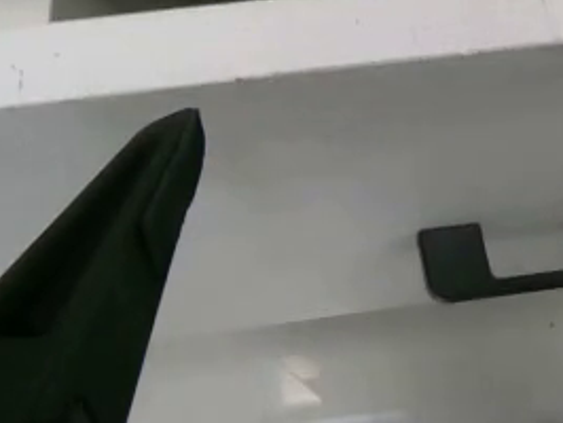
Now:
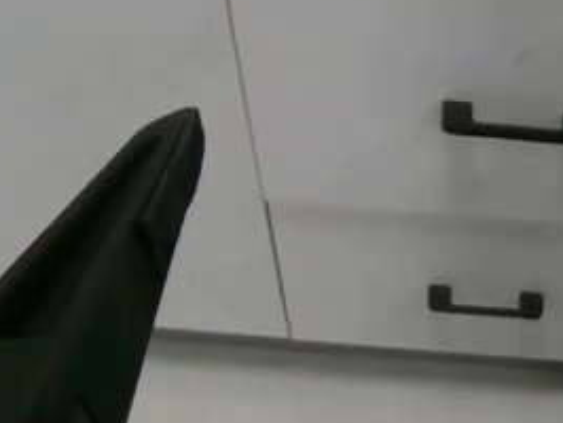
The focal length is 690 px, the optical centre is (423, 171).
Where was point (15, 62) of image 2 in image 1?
out of view
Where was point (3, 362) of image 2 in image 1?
on the gripper
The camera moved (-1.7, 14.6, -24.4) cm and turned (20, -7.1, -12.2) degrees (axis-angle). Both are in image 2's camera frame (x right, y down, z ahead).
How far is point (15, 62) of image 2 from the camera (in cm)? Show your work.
In image 1: out of view, so can't triangulate
Depth by eye ~ 44.1 cm
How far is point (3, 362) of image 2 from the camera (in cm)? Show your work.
In image 1: it moves with the camera, so can't triangulate
Depth by eye ~ 7.5 cm
